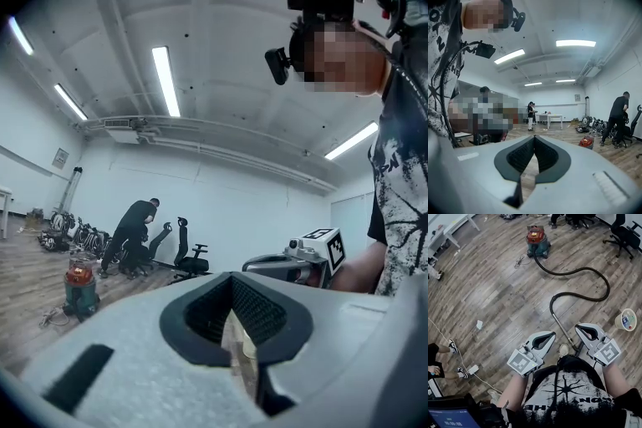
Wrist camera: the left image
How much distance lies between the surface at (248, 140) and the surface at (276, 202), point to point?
Somewhere around 5.9ft.
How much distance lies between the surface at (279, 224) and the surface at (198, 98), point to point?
Somewhere around 11.6ft.
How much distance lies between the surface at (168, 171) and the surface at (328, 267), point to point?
Somewhere around 11.2ft.
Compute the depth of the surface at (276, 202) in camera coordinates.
The camera is 9.9ft from the surface at (276, 202).
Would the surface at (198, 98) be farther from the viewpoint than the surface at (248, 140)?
Nope
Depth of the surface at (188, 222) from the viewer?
The surface at (188, 222) sits about 9.5ft away.
